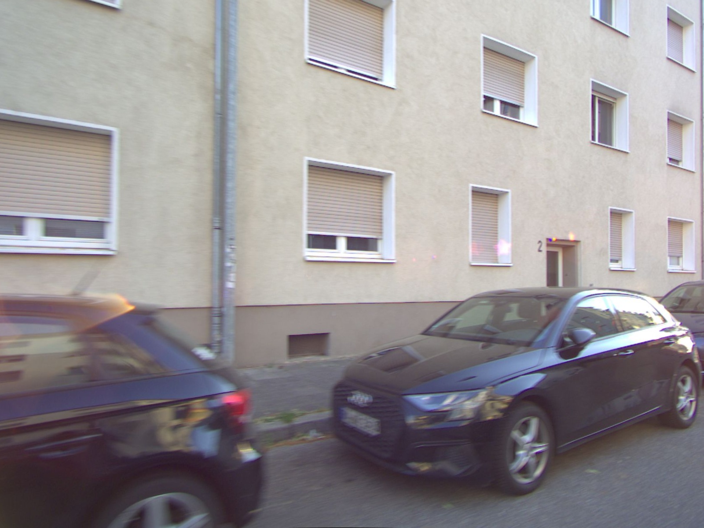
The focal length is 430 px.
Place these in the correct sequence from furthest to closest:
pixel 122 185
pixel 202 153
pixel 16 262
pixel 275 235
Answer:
1. pixel 275 235
2. pixel 202 153
3. pixel 122 185
4. pixel 16 262

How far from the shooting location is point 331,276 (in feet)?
23.6

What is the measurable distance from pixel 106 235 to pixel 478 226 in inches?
280

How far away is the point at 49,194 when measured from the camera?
5437 mm

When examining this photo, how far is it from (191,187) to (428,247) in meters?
4.41

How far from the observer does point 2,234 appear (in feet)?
17.4

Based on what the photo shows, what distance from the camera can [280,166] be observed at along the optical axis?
678 centimetres

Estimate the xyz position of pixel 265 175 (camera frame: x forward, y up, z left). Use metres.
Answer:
(6.63, 1.30, 1.32)

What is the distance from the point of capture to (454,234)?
8.68 m

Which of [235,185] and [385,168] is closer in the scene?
[235,185]

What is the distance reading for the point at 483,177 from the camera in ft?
30.0

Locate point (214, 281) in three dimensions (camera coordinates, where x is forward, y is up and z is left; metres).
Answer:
(6.07, -0.24, 1.94)

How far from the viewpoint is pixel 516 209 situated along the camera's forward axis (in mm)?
9654

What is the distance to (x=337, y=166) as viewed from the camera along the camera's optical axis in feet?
24.7

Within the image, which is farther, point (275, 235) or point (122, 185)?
point (275, 235)

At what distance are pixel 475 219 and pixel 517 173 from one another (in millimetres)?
1438

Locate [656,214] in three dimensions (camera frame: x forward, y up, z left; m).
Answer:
(12.97, 1.41, -9.02)

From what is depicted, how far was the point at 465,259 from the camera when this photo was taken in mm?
8820

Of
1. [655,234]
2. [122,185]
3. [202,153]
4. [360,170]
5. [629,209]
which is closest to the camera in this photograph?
[122,185]

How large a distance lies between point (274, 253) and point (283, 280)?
1.35 ft

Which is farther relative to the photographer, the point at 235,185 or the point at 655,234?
the point at 655,234

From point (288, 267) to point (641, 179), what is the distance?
11.2 meters

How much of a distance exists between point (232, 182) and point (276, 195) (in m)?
0.71
